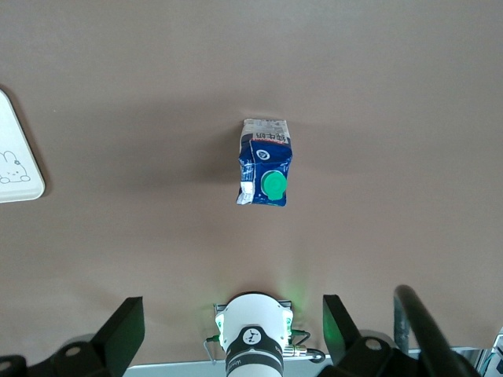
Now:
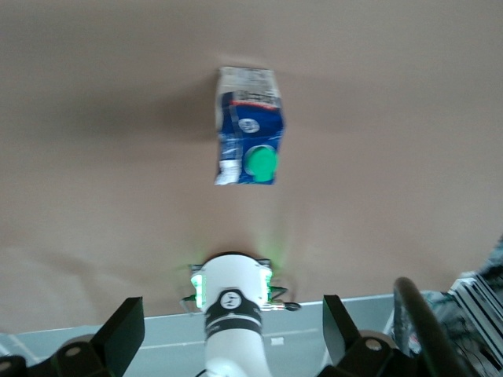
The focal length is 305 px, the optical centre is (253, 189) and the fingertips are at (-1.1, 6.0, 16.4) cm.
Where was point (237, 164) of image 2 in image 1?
[253, 185]
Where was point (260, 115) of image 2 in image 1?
[273, 147]
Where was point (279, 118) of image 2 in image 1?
[288, 150]
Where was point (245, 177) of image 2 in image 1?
[260, 197]
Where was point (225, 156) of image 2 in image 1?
[243, 178]
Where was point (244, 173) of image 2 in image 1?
[260, 193]
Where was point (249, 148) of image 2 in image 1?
[263, 172]
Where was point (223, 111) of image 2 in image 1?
[243, 145]
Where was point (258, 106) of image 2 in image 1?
[271, 141]
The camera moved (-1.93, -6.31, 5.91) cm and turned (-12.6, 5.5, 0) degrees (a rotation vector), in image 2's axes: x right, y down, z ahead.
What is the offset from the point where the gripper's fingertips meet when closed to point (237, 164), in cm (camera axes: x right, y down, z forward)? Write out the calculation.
In image 1: (253, 185)
Lens distortion: small
With the camera's turn undone = (253, 185) rotated by (12.6, -5.5, 0) degrees = (223, 116)
Parallax in y = 116 - 164 = -48 px
Pixels from centre = 116 - 189 = -73 px
Depth = (focal length * move down - pixels from centre * move ahead) / parallax = (305 * (-6.31) - (-73) * 5.91) / (-48) = (-1924.55 - (-431.43)) / (-48) = -1493.12 / (-48) = 31.1 cm
Right of the camera = (x - centre x) * depth / focal length = (237 - 253) * 31.1 / 305 = -1.6 cm
Down from the camera = (y - centre y) * depth / focal length = (164 - 189) * 31.1 / 305 = -2.5 cm
From the fingertips = (right, down, depth) - fingertips = (-1.6, -2.5, 31.1) - (-1.1, 6.0, 16.4) = (-0.5, -8.5, 14.7) cm
Between the fingers? no
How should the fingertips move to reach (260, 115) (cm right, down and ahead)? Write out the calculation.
In image 1: (273, 147)
Lens distortion: small
With the camera's turn undone = (273, 147) rotated by (12.6, -5.5, 0) degrees = (244, 75)
Parallax in y = 75 - 115 = -40 px
Pixels from centre = 75 - 189 = -114 px
Depth = (focal length * move down - pixels from centre * move ahead) / parallax = (305 * (-6.31) - (-114) * 5.91) / (-40) = (-1924.55 - (-673.74)) / (-40) = -1250.81 / (-40) = 31.3 cm
Right of the camera = (x - centre x) * depth / focal length = (260 - 253) * 31.3 / 305 = 0.7 cm
Down from the camera = (y - centre y) * depth / focal length = (115 - 189) * 31.3 / 305 = -7.6 cm
From the fingertips = (right, down, depth) - fingertips = (0.7, -7.6, 31.3) - (-1.1, 6.0, 16.4) = (1.8, -13.6, 14.9) cm
Between the fingers? no
